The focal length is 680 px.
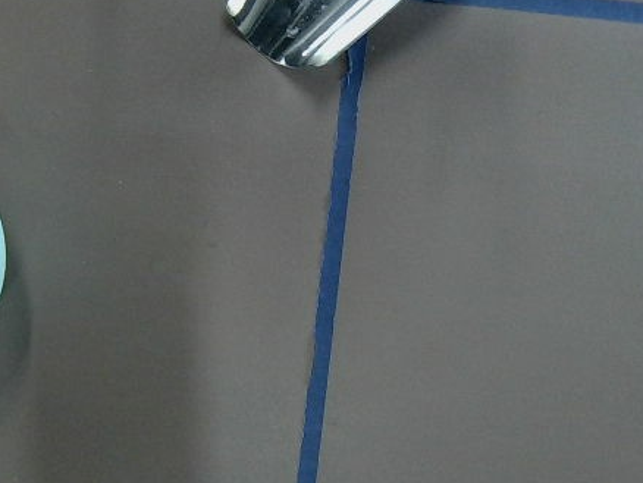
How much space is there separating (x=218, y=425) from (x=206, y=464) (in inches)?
0.89

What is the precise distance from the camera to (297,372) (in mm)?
357

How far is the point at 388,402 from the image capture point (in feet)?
1.183

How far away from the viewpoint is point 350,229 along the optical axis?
0.351 meters

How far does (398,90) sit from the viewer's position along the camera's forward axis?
0.346 m

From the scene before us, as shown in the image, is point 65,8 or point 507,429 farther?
point 507,429

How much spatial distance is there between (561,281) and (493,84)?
0.107 m

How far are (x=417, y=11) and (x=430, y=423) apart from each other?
0.213 meters

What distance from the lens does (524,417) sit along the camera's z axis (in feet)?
1.195

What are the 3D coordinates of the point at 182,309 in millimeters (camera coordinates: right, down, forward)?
(-72, 35, 351)

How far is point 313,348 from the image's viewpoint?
356 mm

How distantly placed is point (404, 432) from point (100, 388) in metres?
0.162

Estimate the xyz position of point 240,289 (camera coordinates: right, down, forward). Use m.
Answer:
(-0.042, 0.025, 0.352)

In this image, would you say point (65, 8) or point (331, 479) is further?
point (331, 479)

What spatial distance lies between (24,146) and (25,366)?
0.116 metres

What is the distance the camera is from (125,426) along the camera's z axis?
1.166 feet

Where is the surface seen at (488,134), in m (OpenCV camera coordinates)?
(0.084, -0.055, 0.350)

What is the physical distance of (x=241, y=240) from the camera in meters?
0.349

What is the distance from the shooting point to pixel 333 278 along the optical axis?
35.3 cm

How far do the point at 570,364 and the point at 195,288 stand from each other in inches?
7.84
